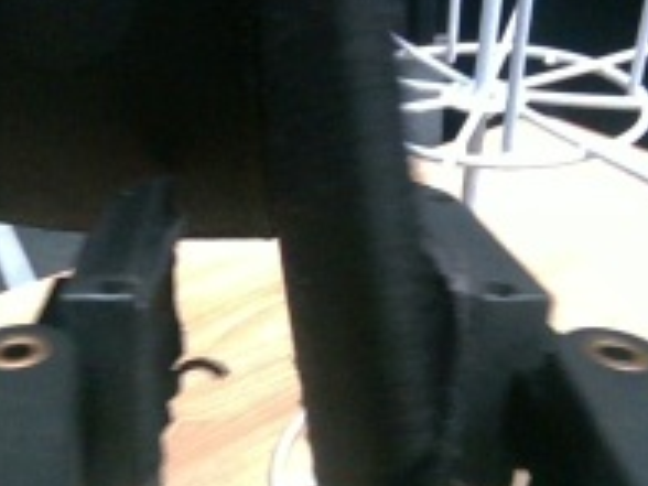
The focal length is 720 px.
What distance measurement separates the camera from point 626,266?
524 millimetres

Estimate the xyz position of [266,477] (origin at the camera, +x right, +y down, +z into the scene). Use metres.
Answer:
(-0.030, 0.118, 0.364)

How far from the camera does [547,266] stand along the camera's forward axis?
0.52 meters

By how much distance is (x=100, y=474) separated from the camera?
0.249 ft

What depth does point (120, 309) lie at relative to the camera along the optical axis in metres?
0.07

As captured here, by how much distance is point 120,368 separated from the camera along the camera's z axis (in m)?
0.07

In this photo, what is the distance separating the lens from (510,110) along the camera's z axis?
226mm

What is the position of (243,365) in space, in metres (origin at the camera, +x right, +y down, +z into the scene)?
(-0.050, 0.073, 0.432)

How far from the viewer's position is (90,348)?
0.240 feet

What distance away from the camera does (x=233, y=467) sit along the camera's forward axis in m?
0.37

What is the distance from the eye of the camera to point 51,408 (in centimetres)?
6.2
